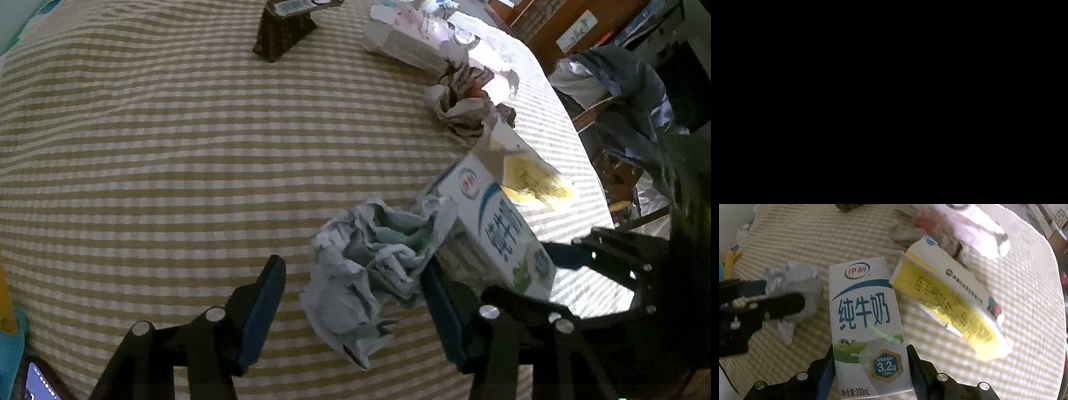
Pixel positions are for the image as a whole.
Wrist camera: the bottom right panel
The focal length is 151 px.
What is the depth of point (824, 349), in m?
0.151
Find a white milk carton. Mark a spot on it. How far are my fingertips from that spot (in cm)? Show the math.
Where the fingertips would meet: at (873, 352), depth ≈ 12.9 cm
White milk carton: at (869, 327), depth ≈ 10.3 cm
Ahead = object depth - fingertip depth = 10.3 - 12.9 = -2.6 cm
Right of the fingertips ≈ -0.3 cm
Down from the fingertips ≈ -2.5 cm
Distance = sqrt(ahead^2 + right^2 + down^2) = sqrt((-2.6)^2 + (-0.3)^2 + (-2.5)^2) = 3.6 cm
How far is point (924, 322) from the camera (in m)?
0.141
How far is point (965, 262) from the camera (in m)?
0.152
